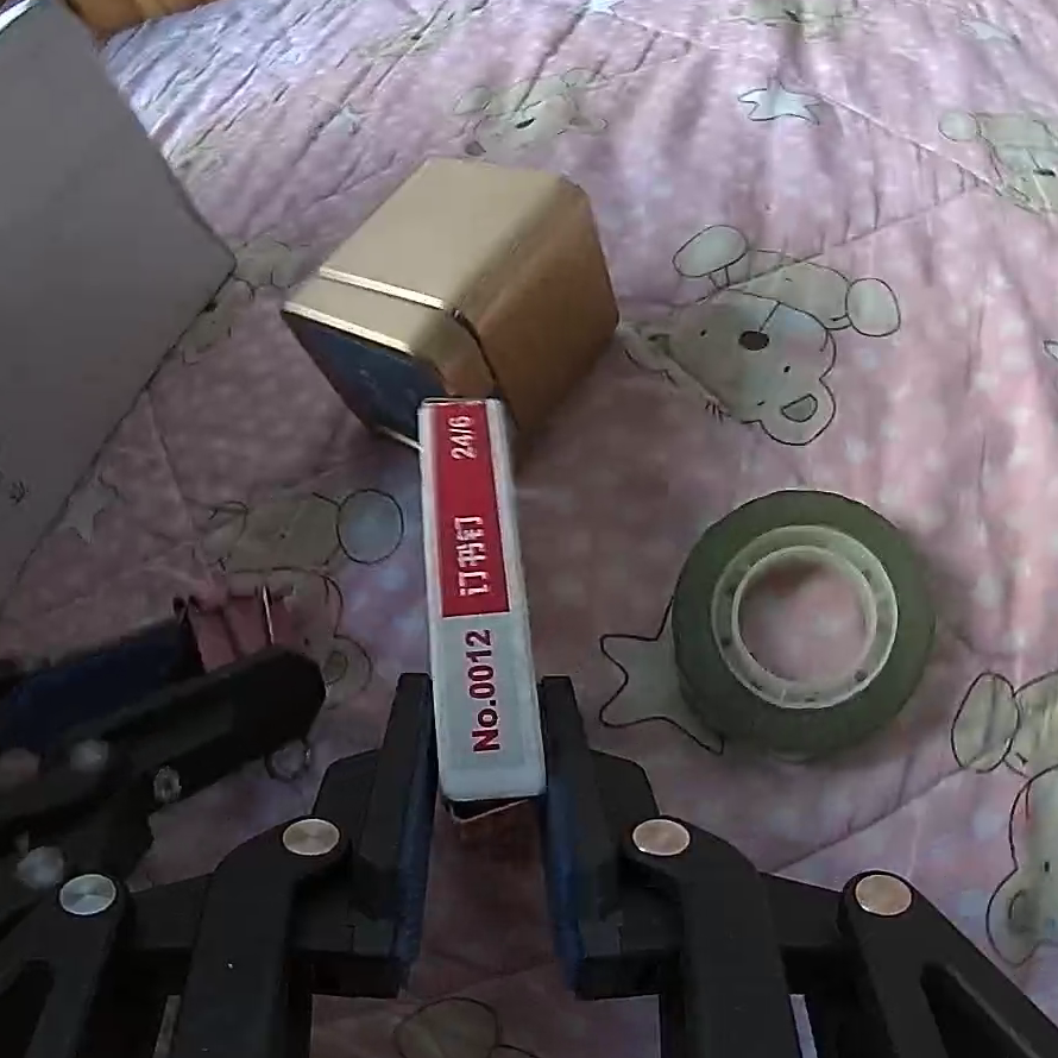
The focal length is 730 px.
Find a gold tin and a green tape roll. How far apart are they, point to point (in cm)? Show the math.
Gold tin: at (468, 295), depth ≈ 12.6 cm
Green tape roll: at (803, 623), depth ≈ 12.2 cm
Offset across the image ≈ 8.4 cm
Depth offset = 12.6 - 12.2 = 0.4 cm
Distance = sqrt(offset across the image^2 + depth offset^2) = sqrt(8.4^2 + 0.4^2) = 8.4 cm
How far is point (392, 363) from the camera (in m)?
0.133
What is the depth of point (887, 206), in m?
0.164
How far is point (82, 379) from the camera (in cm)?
19.6
